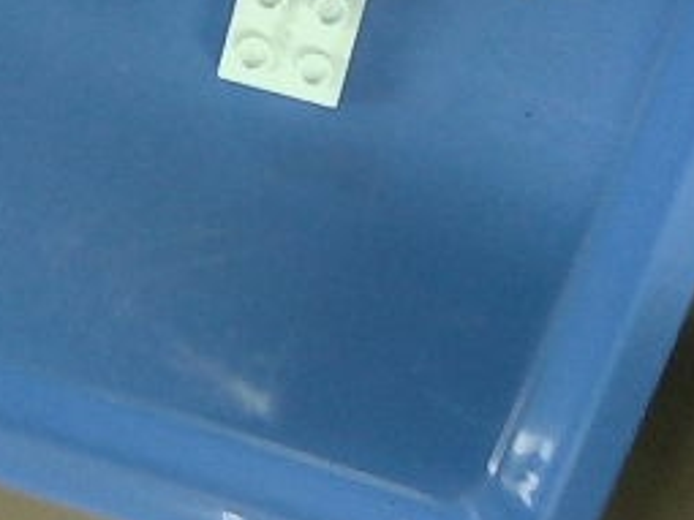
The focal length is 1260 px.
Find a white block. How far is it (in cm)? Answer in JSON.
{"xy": [298, 20], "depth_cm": 36.1}
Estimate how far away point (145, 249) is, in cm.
37.7
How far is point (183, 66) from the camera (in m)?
0.372
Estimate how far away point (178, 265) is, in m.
0.378
